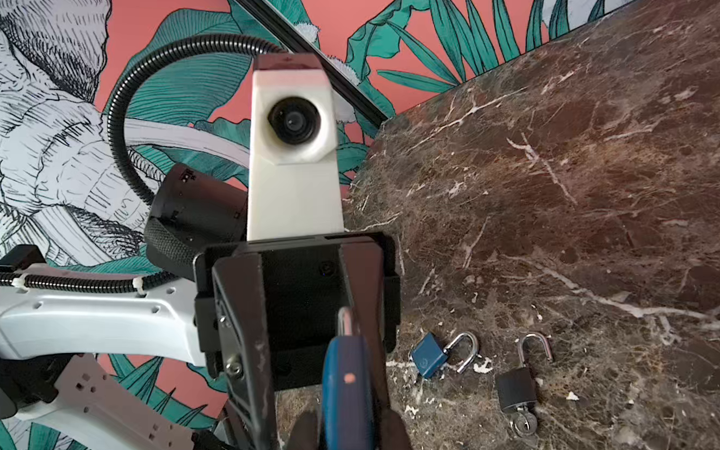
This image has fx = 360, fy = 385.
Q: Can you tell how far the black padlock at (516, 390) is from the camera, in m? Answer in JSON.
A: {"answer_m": 0.313}
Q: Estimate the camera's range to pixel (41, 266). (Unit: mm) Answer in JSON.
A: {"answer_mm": 311}
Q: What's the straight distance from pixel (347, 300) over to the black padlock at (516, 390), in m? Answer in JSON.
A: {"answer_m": 0.233}
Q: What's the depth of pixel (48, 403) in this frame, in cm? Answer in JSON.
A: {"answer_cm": 32.3}
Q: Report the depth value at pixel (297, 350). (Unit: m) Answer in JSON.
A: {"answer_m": 0.176}
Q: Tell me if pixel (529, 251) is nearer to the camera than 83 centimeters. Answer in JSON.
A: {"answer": true}
